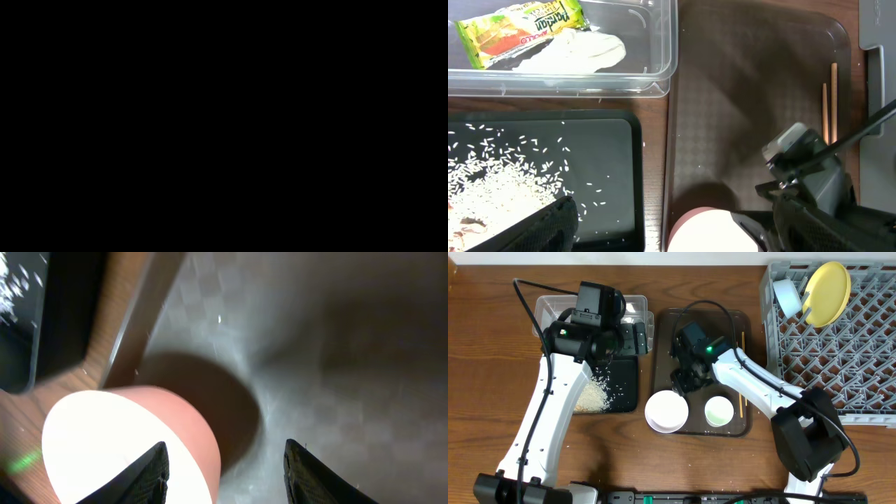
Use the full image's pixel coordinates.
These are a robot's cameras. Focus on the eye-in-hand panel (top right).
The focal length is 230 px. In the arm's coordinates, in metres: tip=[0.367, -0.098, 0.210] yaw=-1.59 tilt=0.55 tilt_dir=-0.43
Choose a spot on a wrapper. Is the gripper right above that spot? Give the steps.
Wrapper: at (518, 28)
Where the gripper would land: (634, 158)
Offset right in the picture ≈ -0.138 m
Offset up in the picture ≈ 0.151 m
Picture right, in the arm's axes = (cos(yaw), sin(yaw)) = (cos(-1.59), sin(-1.59)) = (-0.019, -1.000)
Picture up, in the arm's axes = (-sin(yaw), cos(yaw)) = (1.000, -0.019)
Move = offset right * picture right + offset up * picture up = -0.138 * (-0.019, -1.000) + 0.151 * (1.000, -0.019) = (0.154, 0.135) m
Target = tip + move = (0.367, -0.098) + (0.154, 0.135) = (0.521, 0.037) m
Distance to move = sqrt(0.154^2 + 0.135^2) = 0.205 m
Lined up (within 0.02 m)? 0.205 >= 0.02, so no
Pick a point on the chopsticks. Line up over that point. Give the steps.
Chopsticks: at (834, 105)
Where the gripper would land: (634, 158)
Offset right in the picture ≈ 0.325 m
Offset up in the picture ≈ 0.084 m
Picture right, in the arm's axes = (cos(yaw), sin(yaw)) = (cos(-1.59), sin(-1.59)) = (-0.019, -1.000)
Picture up, in the arm's axes = (-sin(yaw), cos(yaw)) = (1.000, -0.019)
Move = offset right * picture right + offset up * picture up = 0.325 * (-0.019, -1.000) + 0.084 * (1.000, -0.019) = (0.078, -0.327) m
Target = tip + move = (0.367, -0.098) + (0.078, -0.327) = (0.445, -0.425) m
Distance to move = sqrt(0.078^2 + (-0.327)^2) = 0.336 m
Already lined up (within 0.02 m)? 0.336 >= 0.02, so no
